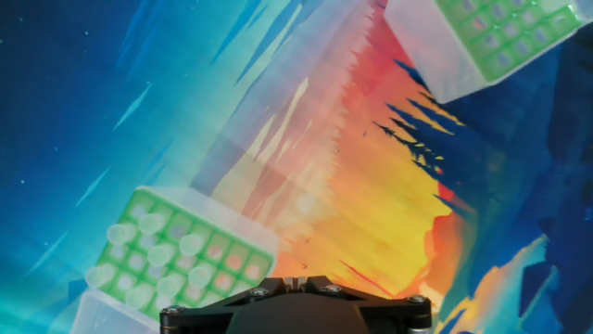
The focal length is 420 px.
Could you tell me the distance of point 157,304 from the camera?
0.330m

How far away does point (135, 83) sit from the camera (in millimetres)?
466

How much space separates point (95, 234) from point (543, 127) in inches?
20.00

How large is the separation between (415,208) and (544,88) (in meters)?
0.193

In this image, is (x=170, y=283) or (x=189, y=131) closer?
(x=170, y=283)

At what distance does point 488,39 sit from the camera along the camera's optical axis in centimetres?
33.0

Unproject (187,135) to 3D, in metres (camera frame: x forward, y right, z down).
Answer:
(0.465, -0.125, -0.041)

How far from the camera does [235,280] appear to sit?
331 mm

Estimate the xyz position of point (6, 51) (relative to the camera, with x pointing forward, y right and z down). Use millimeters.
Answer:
(467, -328, -136)

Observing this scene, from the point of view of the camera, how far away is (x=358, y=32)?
0.465 m

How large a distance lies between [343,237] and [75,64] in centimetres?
35.3

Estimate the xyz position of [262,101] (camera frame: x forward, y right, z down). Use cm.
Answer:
(46.5, -4.2, -7.9)

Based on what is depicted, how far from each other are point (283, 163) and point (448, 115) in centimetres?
19.0

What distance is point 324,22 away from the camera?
465 mm

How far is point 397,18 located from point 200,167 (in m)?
0.265

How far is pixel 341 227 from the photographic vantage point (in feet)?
1.519

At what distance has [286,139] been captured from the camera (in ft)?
1.523

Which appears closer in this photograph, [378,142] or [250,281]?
[250,281]

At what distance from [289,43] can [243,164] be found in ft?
0.473

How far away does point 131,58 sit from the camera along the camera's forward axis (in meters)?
0.466
